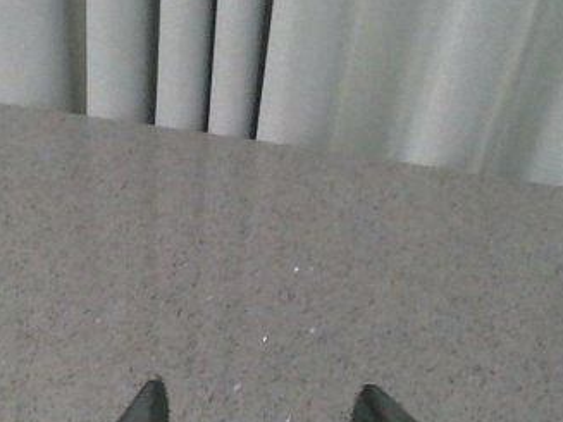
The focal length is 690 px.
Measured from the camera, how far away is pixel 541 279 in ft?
1.761

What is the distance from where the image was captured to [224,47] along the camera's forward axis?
0.605m

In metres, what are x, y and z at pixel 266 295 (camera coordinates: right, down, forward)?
(-0.011, 0.058, 0.473)

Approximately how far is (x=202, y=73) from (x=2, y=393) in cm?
35.6

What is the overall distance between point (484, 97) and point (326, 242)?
0.673ft

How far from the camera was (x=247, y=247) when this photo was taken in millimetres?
522

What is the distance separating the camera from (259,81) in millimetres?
633

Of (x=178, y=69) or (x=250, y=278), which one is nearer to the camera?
(x=250, y=278)

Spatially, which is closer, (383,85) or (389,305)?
(389,305)

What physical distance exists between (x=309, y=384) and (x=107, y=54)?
36.6 cm

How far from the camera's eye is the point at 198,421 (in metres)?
0.367

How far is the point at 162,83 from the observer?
2.072ft

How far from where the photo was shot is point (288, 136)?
2.127 feet

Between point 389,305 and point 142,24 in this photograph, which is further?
point 142,24

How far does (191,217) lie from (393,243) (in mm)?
160

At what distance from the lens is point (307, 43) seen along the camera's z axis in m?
0.601

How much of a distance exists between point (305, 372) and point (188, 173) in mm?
260

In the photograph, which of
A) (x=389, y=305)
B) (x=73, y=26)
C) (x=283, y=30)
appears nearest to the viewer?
(x=389, y=305)

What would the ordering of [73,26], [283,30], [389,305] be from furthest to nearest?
[73,26] > [283,30] > [389,305]

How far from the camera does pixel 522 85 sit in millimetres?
635

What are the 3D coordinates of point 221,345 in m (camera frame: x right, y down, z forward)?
(-0.038, 0.083, 0.422)

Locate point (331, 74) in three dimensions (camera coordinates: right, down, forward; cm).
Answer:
(4.2, -11.9, 62.5)

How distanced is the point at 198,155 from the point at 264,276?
0.197 meters
